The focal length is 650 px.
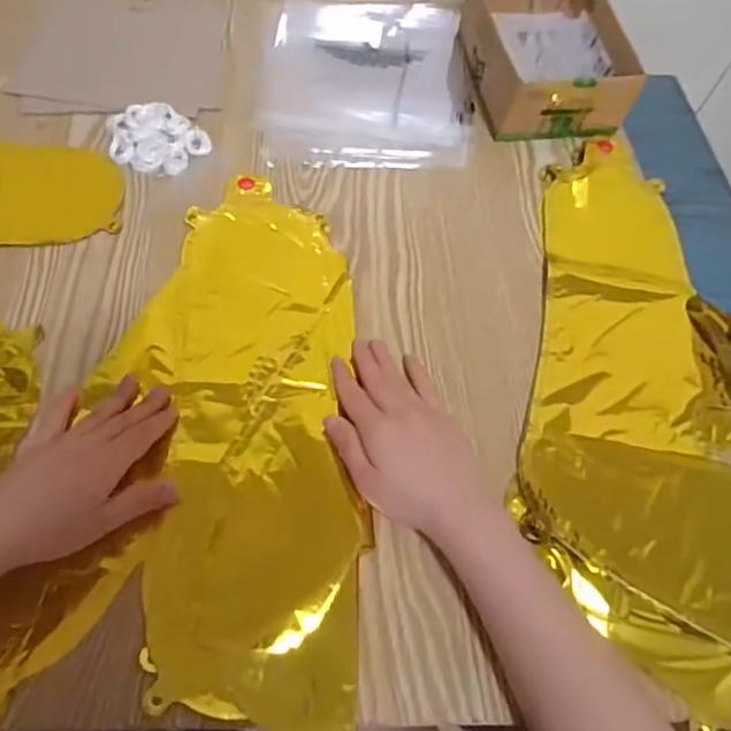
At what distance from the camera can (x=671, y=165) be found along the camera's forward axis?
2.264 feet

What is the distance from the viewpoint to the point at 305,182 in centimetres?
57.4

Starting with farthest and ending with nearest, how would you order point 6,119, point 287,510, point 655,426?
point 6,119
point 655,426
point 287,510

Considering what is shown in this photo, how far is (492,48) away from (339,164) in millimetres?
184

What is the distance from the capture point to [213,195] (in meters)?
0.552

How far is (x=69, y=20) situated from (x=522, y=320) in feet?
1.852

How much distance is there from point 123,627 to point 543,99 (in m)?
0.544

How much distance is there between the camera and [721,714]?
42.1 cm

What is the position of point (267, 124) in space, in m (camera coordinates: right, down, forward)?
(-0.095, -0.232, 0.601)

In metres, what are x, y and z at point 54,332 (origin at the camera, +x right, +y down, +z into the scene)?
(-0.239, -0.026, 0.478)

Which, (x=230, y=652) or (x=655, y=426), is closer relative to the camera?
(x=230, y=652)

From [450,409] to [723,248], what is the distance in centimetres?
34.2

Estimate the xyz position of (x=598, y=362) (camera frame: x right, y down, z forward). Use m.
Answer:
(0.174, -0.005, 0.510)

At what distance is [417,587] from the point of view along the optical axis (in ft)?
1.407

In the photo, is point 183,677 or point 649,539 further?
point 649,539

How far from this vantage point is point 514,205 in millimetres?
588

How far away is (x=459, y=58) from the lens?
2.233ft

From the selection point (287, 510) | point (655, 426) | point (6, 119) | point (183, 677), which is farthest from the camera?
point (6, 119)

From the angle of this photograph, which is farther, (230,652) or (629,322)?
(629,322)

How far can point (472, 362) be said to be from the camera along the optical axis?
51.0 centimetres

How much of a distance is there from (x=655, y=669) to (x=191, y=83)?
24.25 inches

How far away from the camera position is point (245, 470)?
445 millimetres

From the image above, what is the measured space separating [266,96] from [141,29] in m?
0.174
